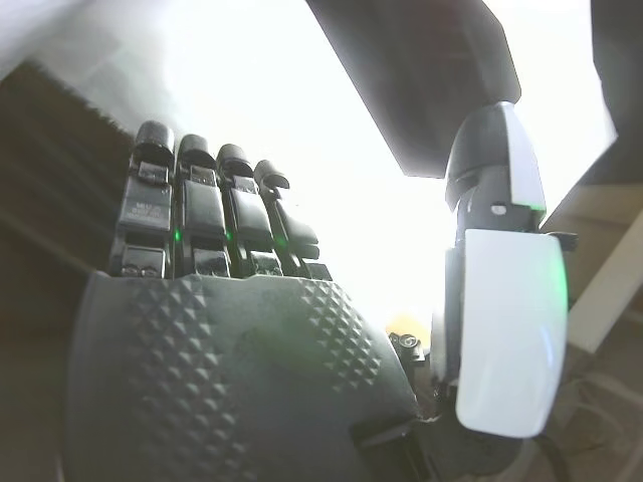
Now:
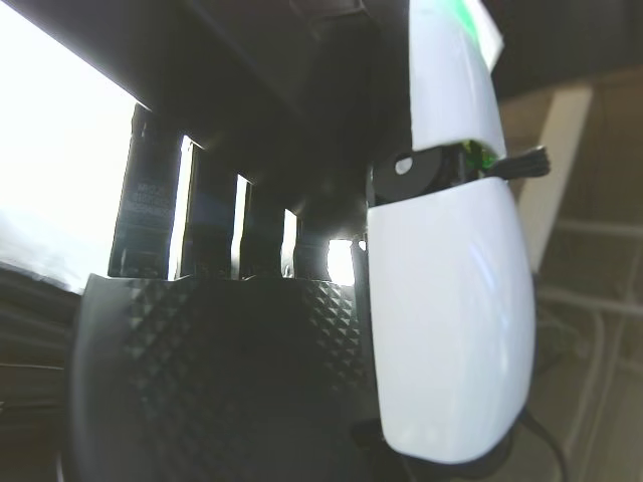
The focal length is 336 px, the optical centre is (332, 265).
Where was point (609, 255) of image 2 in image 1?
out of view
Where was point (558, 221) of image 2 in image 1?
[627, 310]
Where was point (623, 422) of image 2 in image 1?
out of view
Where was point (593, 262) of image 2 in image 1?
out of view
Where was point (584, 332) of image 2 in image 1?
[627, 430]
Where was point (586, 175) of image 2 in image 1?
out of view
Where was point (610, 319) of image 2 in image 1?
out of view
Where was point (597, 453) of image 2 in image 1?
out of view
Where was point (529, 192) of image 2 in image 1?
[604, 273]
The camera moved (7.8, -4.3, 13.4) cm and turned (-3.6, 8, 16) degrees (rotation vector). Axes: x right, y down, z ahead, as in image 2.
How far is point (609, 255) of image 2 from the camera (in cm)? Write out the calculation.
In image 1: out of view, so can't triangulate
Depth ~ 186.0 cm
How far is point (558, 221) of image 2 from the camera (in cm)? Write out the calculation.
In image 1: (627, 310)
Lens distortion: too large to triangulate
Depth ~ 196.6 cm
